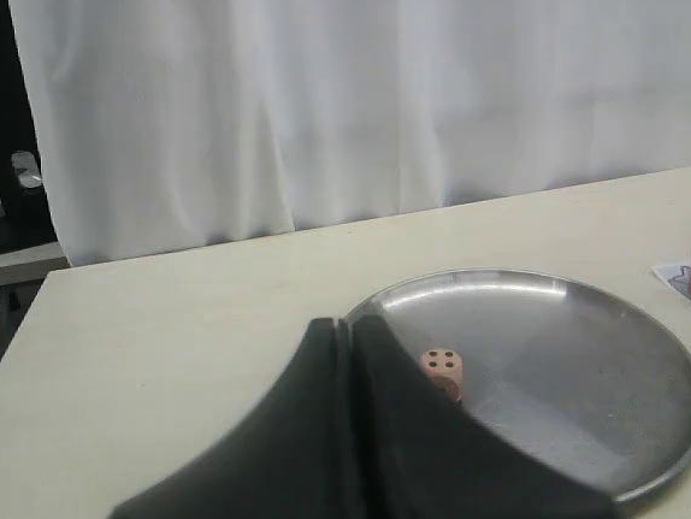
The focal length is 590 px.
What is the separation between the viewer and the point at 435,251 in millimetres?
624

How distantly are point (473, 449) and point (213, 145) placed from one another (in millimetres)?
600

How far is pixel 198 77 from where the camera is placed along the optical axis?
1.949 ft

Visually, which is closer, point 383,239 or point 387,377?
point 387,377

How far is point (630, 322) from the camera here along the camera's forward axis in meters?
0.465

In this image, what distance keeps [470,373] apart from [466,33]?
1.284ft

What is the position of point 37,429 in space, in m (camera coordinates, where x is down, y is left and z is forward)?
(0.121, 0.219, 0.434)

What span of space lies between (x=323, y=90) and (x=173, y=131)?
164 millimetres

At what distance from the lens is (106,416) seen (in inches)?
17.34

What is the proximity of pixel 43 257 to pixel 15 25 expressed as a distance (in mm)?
277

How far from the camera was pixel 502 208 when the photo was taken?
707mm

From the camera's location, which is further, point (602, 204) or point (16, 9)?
point (602, 204)

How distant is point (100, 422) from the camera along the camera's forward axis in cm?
43.5

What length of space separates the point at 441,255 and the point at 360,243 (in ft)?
0.303

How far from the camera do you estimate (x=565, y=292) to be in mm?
510

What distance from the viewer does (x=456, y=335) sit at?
0.473 meters

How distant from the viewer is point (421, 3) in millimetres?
609

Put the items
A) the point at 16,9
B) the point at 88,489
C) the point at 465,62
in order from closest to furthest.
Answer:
the point at 88,489 < the point at 16,9 < the point at 465,62

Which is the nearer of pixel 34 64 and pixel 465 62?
pixel 34 64

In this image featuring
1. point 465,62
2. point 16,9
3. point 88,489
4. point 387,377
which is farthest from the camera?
point 465,62

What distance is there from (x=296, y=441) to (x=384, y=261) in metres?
0.541

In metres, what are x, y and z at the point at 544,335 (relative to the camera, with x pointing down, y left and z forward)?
(0.059, -0.156, 0.470)

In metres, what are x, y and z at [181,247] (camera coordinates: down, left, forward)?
(-0.014, 0.190, 0.685)
